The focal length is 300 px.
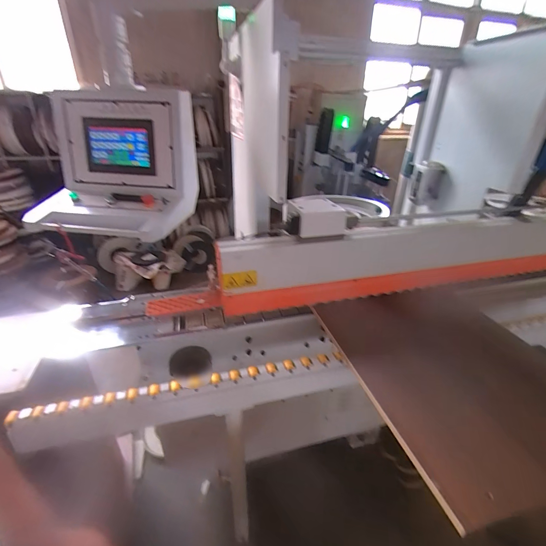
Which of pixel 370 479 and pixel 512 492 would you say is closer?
pixel 512 492

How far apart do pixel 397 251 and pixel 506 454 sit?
0.679 metres

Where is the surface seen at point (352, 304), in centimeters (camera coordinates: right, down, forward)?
(28.3, 11.4, 108.1)

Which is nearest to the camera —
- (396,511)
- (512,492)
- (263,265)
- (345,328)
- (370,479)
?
(512,492)

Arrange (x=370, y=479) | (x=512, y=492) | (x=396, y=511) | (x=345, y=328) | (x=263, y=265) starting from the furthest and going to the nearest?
(x=370, y=479) > (x=396, y=511) > (x=345, y=328) > (x=263, y=265) > (x=512, y=492)

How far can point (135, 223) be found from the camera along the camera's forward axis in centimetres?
104.8

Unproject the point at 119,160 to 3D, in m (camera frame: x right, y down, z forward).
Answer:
(-0.571, -0.417, 1.129)

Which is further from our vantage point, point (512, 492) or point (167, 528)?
point (167, 528)

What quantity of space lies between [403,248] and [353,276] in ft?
0.758

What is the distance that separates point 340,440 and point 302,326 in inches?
32.99

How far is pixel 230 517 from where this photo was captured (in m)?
1.281

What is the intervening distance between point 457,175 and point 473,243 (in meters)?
0.463

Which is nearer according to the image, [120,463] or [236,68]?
[236,68]

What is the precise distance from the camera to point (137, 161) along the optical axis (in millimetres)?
1124

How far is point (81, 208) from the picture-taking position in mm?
1108

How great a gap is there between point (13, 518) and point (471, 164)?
5.922ft

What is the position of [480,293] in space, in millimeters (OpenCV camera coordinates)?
(968, 98, 1419)

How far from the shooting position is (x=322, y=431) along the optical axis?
4.534 feet

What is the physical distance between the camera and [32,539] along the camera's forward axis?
413 millimetres

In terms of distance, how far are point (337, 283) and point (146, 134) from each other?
2.819 ft

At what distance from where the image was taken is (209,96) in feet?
8.349

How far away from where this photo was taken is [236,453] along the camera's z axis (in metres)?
1.124

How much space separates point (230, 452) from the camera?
112.8 centimetres
